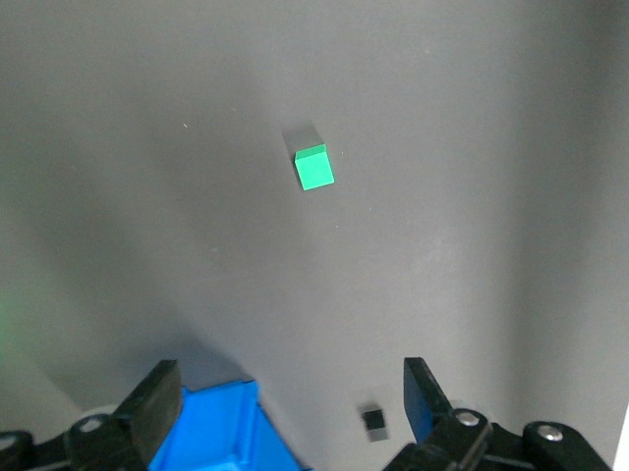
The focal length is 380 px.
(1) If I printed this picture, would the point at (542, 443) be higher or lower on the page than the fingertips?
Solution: Lower
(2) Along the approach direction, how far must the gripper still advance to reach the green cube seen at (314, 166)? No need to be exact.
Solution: About 26 cm
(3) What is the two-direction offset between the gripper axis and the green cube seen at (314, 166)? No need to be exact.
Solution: Right: 1 cm, up: 12 cm
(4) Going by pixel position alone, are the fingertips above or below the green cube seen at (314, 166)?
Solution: Below
